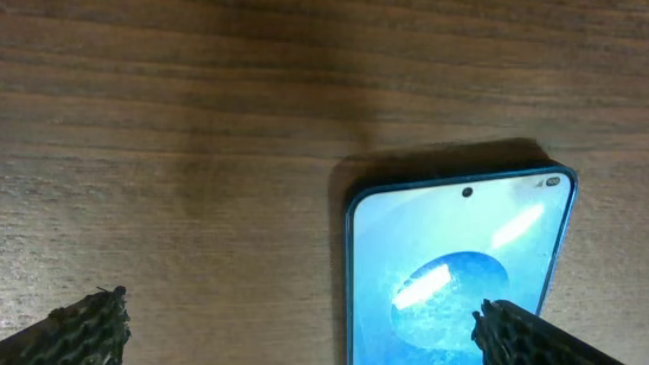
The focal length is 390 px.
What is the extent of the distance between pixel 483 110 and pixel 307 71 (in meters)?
0.06

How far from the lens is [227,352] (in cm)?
14.1

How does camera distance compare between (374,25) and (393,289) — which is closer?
(374,25)

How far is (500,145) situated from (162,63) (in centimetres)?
10.3

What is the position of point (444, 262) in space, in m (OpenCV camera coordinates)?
(0.039, 0.026, 0.128)

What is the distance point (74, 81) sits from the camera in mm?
93

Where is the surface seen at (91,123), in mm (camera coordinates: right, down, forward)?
(-61, -15, 98)

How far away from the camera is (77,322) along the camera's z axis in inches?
2.95

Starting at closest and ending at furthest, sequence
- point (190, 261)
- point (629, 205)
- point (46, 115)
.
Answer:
point (46, 115) → point (190, 261) → point (629, 205)

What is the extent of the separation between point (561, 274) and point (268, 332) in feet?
0.39

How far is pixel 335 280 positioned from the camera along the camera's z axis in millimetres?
136

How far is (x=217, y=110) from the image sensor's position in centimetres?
10.3

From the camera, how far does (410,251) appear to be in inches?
4.88

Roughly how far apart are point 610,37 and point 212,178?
125mm

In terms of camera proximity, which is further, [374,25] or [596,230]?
[596,230]

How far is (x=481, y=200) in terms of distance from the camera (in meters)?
0.12

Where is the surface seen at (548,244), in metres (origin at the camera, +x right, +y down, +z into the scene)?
(0.076, 0.021, 0.133)

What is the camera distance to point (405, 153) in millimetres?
120

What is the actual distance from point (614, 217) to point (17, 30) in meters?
0.20

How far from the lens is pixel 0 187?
3.93 inches

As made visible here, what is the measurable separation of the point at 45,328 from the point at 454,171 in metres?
0.11

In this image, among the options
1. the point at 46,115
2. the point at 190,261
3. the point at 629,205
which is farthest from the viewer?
the point at 629,205

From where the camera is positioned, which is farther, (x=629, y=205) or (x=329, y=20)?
(x=629, y=205)
